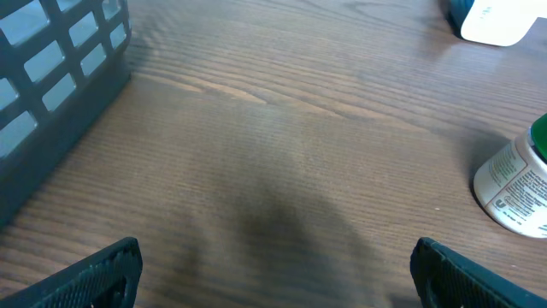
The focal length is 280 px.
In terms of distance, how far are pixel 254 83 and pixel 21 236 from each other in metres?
0.207

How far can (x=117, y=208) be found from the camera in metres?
0.180

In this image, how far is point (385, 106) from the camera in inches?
10.95

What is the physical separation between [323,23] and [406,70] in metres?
0.125

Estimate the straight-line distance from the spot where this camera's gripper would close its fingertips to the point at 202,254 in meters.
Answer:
0.090

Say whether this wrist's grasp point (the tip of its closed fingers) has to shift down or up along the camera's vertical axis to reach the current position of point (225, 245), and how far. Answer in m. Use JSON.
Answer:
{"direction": "down", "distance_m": 0.024}

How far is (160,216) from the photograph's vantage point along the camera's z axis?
0.591 feet

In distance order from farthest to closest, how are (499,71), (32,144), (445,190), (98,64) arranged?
(499,71)
(445,190)
(98,64)
(32,144)

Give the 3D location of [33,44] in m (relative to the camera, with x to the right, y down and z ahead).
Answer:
(-0.123, -0.055, 0.140)

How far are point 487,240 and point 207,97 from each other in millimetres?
251

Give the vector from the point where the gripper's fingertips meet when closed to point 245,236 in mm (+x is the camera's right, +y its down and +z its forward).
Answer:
(-18, 20, 85)

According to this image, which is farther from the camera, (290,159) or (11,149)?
(290,159)

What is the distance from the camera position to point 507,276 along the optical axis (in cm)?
18.5

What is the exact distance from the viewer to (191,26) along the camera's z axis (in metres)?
0.323

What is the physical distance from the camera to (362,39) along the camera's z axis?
1.163 ft

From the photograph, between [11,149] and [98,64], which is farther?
[98,64]

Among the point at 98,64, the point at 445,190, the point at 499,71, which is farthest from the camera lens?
the point at 499,71

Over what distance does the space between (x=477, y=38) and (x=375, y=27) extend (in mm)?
146

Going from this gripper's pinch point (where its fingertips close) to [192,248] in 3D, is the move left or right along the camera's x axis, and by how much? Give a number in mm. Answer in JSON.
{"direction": "left", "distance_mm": 50}

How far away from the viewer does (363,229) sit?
0.194 meters

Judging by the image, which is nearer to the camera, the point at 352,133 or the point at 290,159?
the point at 290,159

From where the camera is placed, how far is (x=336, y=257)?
7.04 inches

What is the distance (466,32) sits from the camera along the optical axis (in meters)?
0.381

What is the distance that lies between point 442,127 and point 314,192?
0.516 ft

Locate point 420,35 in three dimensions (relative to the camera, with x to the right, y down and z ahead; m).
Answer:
(0.200, -0.164, 0.382)

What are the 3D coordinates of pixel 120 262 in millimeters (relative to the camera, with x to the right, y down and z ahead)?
(-47, 33, 83)

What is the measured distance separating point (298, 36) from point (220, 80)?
0.426 ft
